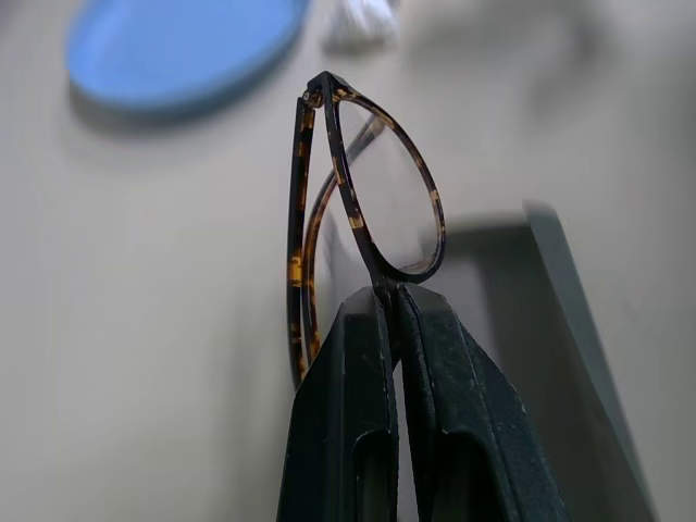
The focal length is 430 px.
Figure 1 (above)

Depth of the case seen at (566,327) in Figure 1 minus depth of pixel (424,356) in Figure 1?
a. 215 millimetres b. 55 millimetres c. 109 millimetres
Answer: c. 109 millimetres
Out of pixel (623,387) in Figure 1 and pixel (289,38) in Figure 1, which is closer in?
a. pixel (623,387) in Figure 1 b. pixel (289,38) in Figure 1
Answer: a. pixel (623,387) in Figure 1
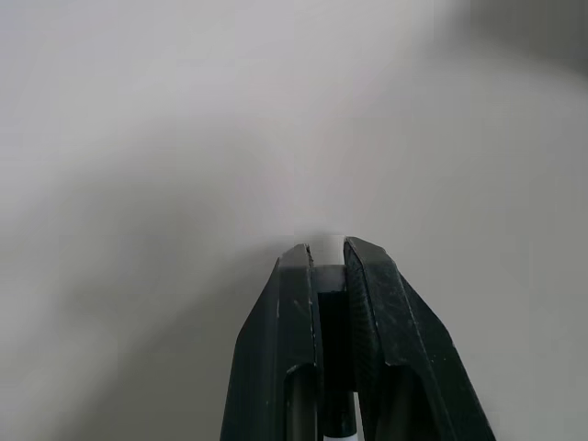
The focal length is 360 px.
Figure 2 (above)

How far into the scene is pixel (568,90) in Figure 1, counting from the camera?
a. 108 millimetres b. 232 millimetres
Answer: b. 232 millimetres
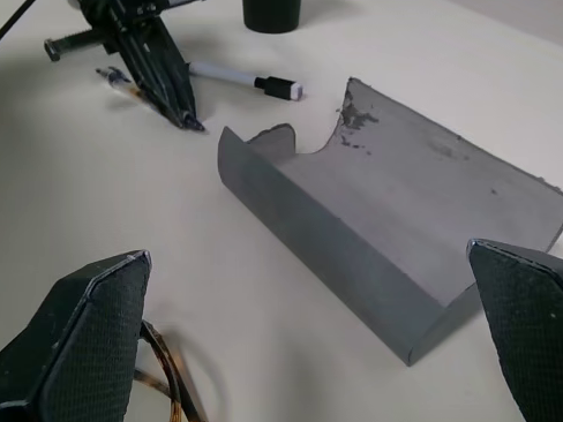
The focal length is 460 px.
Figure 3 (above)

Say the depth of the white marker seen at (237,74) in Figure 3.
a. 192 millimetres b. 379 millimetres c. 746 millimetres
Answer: b. 379 millimetres
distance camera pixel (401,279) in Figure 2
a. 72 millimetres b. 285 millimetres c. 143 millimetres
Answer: a. 72 millimetres
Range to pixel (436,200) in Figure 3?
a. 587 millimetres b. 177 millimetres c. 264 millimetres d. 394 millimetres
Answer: c. 264 millimetres
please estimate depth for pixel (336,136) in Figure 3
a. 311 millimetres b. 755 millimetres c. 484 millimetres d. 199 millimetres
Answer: a. 311 millimetres
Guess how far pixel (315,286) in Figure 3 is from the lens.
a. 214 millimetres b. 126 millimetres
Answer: a. 214 millimetres
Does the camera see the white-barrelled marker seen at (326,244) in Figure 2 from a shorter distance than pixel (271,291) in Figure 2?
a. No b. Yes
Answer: a. No
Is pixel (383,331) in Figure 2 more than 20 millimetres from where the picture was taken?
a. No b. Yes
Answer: b. Yes
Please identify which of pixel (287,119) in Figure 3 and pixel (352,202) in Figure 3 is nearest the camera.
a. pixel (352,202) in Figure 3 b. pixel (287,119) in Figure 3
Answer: a. pixel (352,202) in Figure 3
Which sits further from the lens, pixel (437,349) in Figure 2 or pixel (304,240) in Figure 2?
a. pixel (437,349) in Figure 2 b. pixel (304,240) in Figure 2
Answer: b. pixel (304,240) in Figure 2
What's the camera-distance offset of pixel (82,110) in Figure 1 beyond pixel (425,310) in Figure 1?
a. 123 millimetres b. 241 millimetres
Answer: b. 241 millimetres
